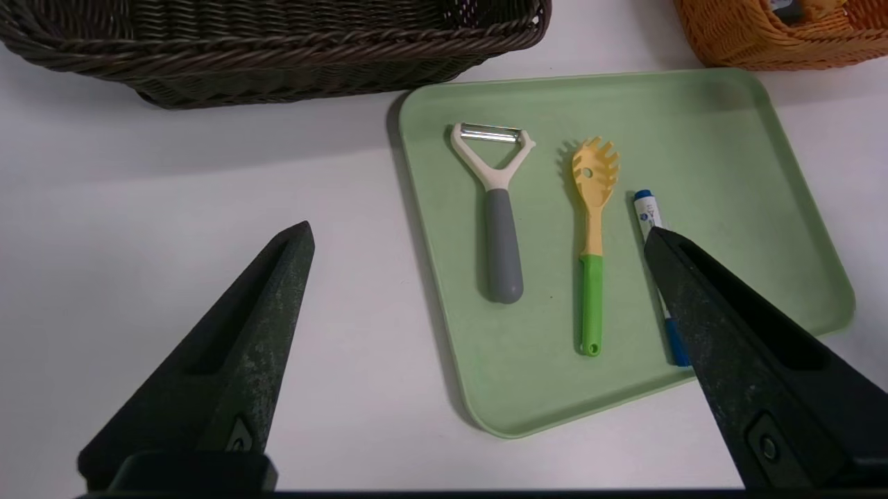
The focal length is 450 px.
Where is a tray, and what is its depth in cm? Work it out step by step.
Location: (763, 208)
Endpoints: (576, 77), (670, 386)
Size in the image = √((670 − 576)² + (386 − 77)²) = 323 px
True size ≈ 27.2 cm
Distance = focal length × true size ÷ size in the image = 450 × 27.2 ÷ 323 = 37.9 cm
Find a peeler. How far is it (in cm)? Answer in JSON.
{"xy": [500, 229], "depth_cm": 32.6}
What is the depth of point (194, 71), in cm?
22.6
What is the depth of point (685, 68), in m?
0.446
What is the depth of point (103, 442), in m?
0.062
